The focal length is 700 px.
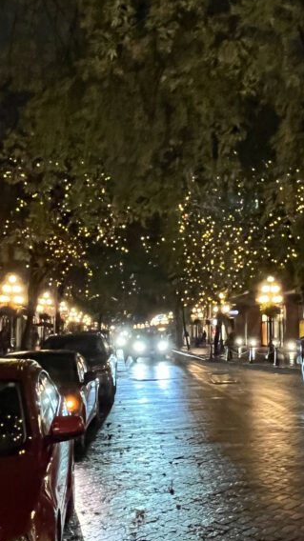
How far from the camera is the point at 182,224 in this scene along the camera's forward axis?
3931 cm

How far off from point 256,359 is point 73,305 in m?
37.6

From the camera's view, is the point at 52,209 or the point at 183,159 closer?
the point at 183,159

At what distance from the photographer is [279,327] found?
49376 mm

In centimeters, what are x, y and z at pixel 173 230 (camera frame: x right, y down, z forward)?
(125, -225, 3981)

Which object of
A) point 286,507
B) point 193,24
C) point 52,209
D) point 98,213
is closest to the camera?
point 286,507

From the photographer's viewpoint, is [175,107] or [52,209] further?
[52,209]

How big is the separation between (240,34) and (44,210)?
25.0 ft

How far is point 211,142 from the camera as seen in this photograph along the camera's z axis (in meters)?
10.9

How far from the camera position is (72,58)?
10.6 m

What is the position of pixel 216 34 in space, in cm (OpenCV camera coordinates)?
(86, -313, 925)

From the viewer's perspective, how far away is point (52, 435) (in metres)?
4.57

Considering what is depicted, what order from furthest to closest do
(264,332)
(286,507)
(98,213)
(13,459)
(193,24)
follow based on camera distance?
(264,332) → (98,213) → (193,24) → (286,507) → (13,459)

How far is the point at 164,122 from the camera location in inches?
405

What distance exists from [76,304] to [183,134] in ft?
213

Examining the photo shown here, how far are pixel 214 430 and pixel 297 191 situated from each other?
6981 mm

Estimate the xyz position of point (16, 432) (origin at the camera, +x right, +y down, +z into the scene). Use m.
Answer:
(-0.87, 1.05, 4.57)

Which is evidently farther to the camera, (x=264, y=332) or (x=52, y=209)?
(x=264, y=332)

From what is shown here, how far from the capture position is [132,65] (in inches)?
382

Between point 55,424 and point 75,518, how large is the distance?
8.85 ft

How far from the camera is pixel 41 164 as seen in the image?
1225 cm

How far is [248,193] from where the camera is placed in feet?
80.3

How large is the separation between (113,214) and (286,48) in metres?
6.92
